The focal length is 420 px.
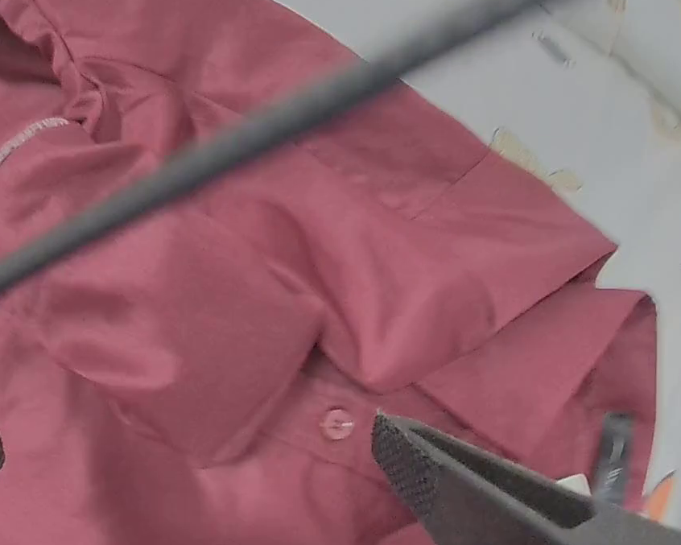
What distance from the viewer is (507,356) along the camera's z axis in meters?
0.192

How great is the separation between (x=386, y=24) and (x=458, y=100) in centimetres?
7.8

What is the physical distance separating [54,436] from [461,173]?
0.206m

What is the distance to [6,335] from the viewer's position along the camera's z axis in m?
0.119

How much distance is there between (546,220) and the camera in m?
0.209

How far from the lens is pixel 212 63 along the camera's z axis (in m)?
0.158

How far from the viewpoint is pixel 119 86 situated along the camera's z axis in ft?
0.446

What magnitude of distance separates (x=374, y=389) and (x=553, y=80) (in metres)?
0.311

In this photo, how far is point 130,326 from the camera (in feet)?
0.352

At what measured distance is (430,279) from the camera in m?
0.169

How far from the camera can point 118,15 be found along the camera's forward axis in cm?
13.7

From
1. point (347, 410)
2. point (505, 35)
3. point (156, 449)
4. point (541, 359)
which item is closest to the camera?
point (156, 449)

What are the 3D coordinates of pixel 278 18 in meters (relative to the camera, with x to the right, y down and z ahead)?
(-0.023, -0.119, 0.178)

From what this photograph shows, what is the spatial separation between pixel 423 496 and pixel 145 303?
0.272 feet

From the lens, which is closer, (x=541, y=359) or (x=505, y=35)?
(x=541, y=359)

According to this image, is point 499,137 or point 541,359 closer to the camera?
point 541,359

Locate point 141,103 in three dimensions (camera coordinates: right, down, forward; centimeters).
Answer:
(-7.3, -6.5, 13.9)

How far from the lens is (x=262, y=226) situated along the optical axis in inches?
6.60

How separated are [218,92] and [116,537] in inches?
6.80

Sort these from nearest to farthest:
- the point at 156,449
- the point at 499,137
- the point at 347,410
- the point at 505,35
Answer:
the point at 156,449, the point at 347,410, the point at 499,137, the point at 505,35

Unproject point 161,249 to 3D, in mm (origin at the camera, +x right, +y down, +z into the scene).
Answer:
(-49, -6, 109)

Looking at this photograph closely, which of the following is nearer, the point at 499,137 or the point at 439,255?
the point at 439,255

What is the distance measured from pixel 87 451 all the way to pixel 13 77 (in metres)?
0.189
